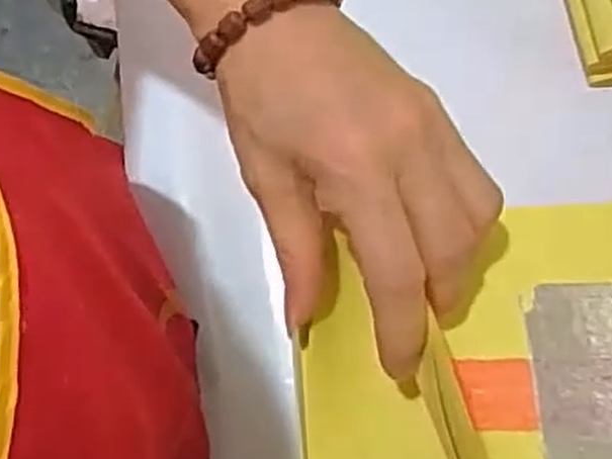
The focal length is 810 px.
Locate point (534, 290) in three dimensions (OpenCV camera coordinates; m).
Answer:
(0.083, 0.021, 0.311)

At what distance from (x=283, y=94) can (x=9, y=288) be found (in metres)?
0.119

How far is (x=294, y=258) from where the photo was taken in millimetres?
279

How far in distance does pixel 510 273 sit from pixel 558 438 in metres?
0.058

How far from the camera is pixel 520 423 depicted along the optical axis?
0.300 meters

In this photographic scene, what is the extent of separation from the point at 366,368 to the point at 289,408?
0.117 metres

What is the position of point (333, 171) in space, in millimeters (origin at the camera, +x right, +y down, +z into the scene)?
(8, -18, 247)

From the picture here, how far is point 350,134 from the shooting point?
245 millimetres

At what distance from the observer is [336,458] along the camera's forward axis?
303 mm

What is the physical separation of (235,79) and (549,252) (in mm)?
138

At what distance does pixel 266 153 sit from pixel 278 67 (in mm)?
29

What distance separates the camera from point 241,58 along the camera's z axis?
0.873ft

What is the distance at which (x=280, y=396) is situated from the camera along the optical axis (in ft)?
1.358

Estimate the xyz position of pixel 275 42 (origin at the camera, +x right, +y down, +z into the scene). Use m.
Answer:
(-0.010, -0.062, 0.264)

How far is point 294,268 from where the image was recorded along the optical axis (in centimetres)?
28.0

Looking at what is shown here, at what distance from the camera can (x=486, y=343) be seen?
30.6 centimetres

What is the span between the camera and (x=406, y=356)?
0.261 m
